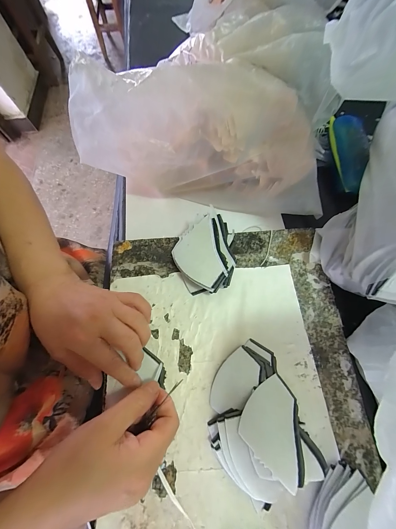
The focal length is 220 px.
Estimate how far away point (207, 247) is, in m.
0.275
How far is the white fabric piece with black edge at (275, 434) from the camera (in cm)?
22.4
